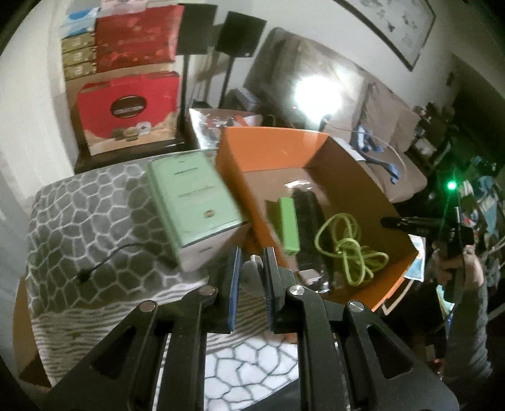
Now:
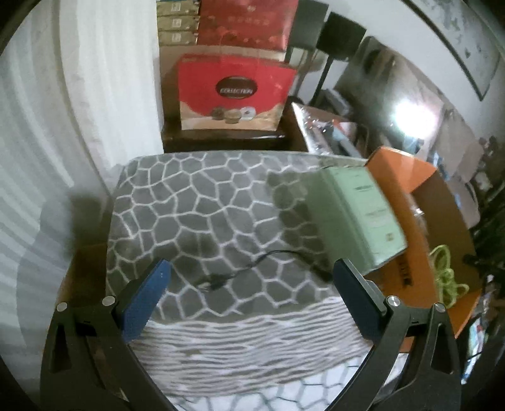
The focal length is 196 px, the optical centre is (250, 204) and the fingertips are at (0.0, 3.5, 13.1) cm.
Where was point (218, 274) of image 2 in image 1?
[84, 269]
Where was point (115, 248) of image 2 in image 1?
[28, 260]
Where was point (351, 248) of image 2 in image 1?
[167, 231]
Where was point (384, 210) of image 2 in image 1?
[209, 188]
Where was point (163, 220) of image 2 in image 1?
[53, 233]
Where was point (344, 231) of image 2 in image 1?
[160, 216]
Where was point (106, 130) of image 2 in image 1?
[19, 169]
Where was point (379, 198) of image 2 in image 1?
[206, 177]
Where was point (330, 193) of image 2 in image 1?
[150, 184]
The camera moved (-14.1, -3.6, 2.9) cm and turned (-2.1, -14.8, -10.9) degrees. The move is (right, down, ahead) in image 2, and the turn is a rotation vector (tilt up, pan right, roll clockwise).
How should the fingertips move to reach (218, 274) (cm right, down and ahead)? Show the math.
Same point in image 1: (84, 269)
Lens distortion: too large to triangulate
Estimated depth ~ 20.1 cm
Right of the camera ~ -3.5 cm
Down from the camera ~ 7.7 cm
From the fingertips = (right, down, depth) - fingertips = (-3.5, 7.7, 20.1) - (0.0, 3.5, 13.1) = (-3.5, 4.2, 7.0) cm
Would the fingertips close on that exact spot? no
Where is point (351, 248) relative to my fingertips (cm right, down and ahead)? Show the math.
Same point in image 1: (167, 231)
Lens distortion: too large to triangulate
Estimated depth ~ 17.6 cm
Right of the camera ~ 10.2 cm
Down from the camera ~ 4.4 cm
From the fingertips = (right, down, depth) - fingertips = (10.2, 4.4, 17.6) - (0.0, 3.5, 13.1) = (10.2, 0.9, 4.5) cm
Would the fingertips close on that exact spot? no
